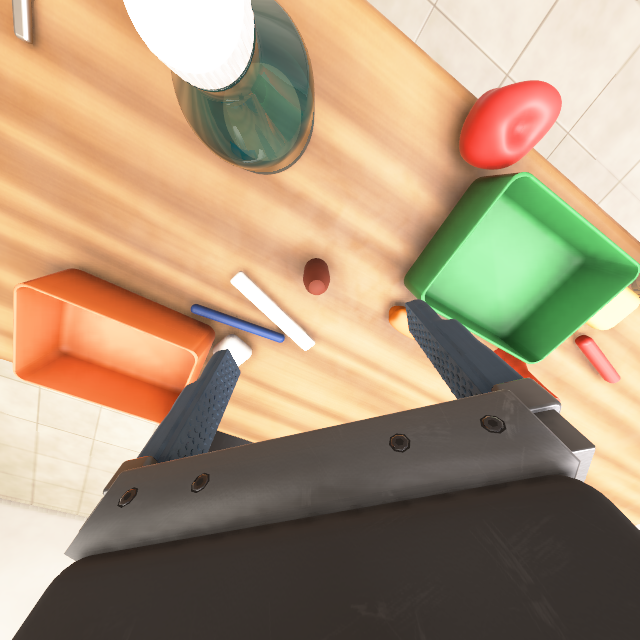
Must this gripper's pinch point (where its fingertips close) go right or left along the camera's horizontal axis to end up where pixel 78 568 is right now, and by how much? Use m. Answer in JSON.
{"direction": "left", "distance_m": 0.049}

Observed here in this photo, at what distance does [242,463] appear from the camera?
0.064 metres

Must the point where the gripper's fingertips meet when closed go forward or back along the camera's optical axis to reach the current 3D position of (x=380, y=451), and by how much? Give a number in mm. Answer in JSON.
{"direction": "back", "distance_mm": 98}

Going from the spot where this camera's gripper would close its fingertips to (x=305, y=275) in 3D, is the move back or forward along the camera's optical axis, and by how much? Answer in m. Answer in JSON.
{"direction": "forward", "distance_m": 0.072}

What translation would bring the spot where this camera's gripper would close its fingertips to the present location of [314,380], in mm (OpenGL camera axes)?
(-6, -69, -179)

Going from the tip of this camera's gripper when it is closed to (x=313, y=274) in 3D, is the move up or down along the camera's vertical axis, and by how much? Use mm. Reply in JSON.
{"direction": "up", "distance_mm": 52}

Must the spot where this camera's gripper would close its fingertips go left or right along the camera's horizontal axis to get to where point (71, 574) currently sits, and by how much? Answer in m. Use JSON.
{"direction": "left", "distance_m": 0.050}

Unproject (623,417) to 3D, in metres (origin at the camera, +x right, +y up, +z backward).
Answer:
(0.464, -0.149, -0.377)

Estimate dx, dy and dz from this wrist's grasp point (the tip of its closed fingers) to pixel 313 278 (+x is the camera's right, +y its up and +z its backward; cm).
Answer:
(-0.4, 4.8, -5.9)

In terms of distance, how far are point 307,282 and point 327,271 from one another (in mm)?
27

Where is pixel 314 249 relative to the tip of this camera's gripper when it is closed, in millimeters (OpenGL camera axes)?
(-4, 85, -100)

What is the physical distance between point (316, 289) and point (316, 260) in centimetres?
5.1

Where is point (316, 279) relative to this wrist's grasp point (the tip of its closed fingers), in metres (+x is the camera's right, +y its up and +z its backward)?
(-0.002, 0.047, -0.058)

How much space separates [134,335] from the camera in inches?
11.51

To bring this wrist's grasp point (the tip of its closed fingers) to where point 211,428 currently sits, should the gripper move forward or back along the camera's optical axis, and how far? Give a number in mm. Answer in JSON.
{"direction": "back", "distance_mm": 35}

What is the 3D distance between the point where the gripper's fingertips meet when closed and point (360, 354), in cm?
17.2

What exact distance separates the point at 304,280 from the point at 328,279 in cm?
2.2

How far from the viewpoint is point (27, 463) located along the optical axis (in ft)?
5.177

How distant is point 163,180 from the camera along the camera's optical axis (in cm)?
22.4

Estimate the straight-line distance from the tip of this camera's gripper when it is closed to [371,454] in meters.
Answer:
0.100
